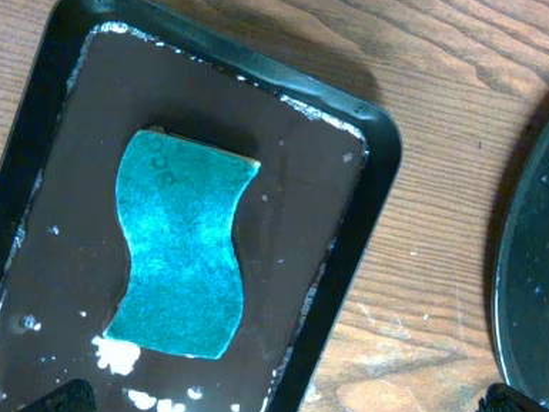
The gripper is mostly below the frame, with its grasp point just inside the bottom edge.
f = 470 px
Question: The black tray at (90, 6) or the sponge at (186, 178): which one is nearer the fingertips?
[A] the sponge
[B] the black tray
Answer: [A] the sponge

